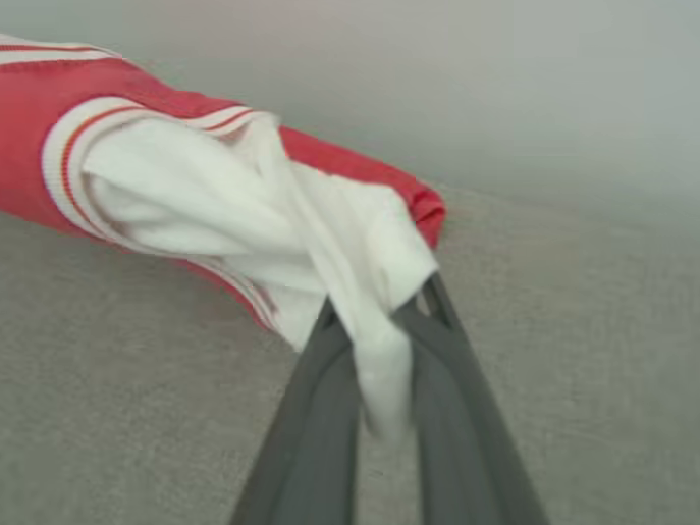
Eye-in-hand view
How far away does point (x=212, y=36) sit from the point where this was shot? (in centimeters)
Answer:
~41.7 centimeters.
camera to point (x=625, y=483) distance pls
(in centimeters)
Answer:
~22.1 centimeters.
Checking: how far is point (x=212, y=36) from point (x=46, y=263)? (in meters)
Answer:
~0.239 meters.
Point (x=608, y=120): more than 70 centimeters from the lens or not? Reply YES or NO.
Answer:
NO.
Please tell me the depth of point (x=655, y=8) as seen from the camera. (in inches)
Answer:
~11.6 inches.
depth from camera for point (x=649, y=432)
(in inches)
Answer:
~9.2 inches.
